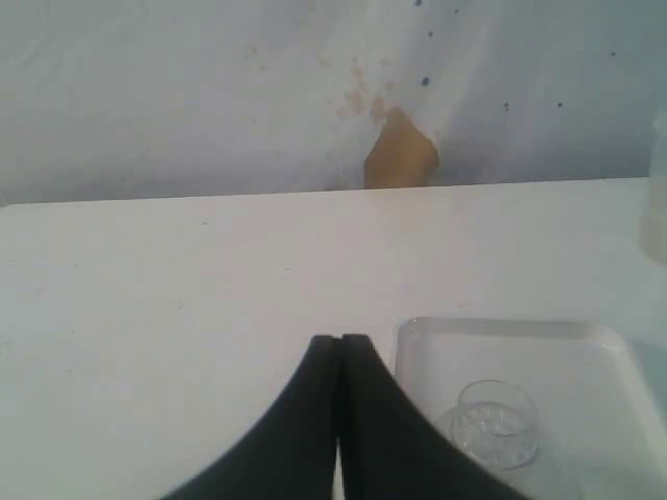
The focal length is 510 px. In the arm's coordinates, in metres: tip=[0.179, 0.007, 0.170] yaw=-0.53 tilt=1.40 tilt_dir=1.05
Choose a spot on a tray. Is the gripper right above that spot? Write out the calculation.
Tray: pixel (563, 345)
Where the gripper would land: below the picture
Gap right in the picture ≈ 0.163 m
Gap up in the picture ≈ 0.212 m
Picture right, in the arm's axes = (cos(yaw), sin(yaw)) = (cos(-0.53), sin(-0.53)) = (0.863, -0.506)
Picture up, in the arm's axes = (-sin(yaw), cos(yaw)) = (0.506, 0.863)
Move = gap right × picture right + gap up × picture up = 0.163 × (0.863, -0.506) + 0.212 × (0.506, 0.863) = (0.248, 0.100) m
Target = tip + move = (0.179, 0.007) + (0.248, 0.100) = (0.427, 0.107) m
Distance to move = √(0.248² + 0.100²) = 0.267 m
Lined up (within 0.02 m)? 0.267 ≥ 0.02, so no
